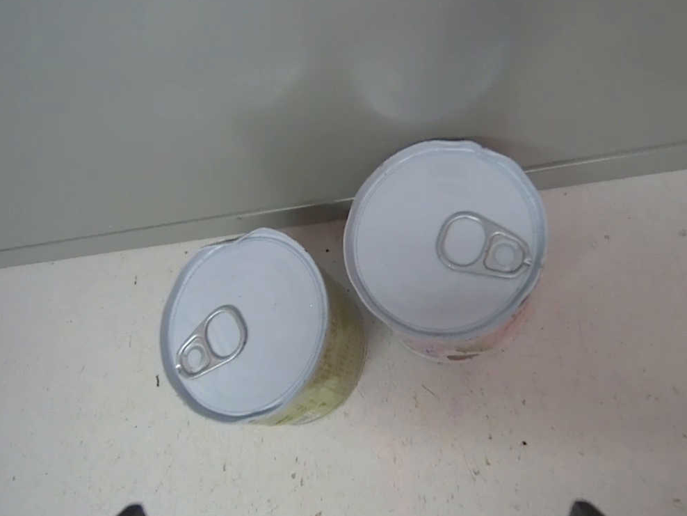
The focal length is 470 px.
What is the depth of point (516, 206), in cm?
17.1
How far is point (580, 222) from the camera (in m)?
0.221
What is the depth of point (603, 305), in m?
0.208
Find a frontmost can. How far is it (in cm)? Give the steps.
Pixel: (262, 346)
Endpoints: (262, 229), (262, 423)
Span in pixels = 423 - 229 = 194 px
True span ≈ 7.3 cm
Depth = focal length × true span / span in pixels = 470 × 7.3 / 194 = 17.7 cm
